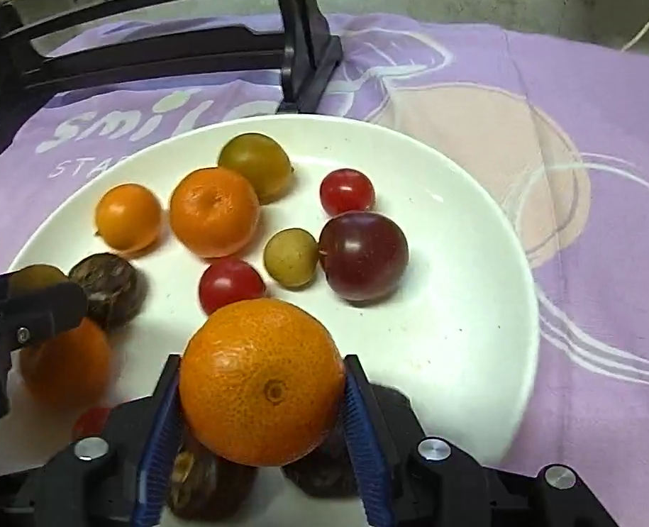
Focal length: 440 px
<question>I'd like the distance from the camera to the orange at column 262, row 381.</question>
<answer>roughly 9.3 centimeters</answer>
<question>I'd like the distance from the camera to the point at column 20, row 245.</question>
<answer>roughly 24.8 centimeters</answer>
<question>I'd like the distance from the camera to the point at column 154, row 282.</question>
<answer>roughly 21.5 centimeters</answer>
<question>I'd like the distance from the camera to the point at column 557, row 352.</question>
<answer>roughly 16.8 centimeters</answer>
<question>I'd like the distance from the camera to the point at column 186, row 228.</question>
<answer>roughly 20.1 centimeters</answer>
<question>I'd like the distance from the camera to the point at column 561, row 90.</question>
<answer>roughly 28.1 centimeters</answer>
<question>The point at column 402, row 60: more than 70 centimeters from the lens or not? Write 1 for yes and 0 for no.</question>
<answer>0</answer>
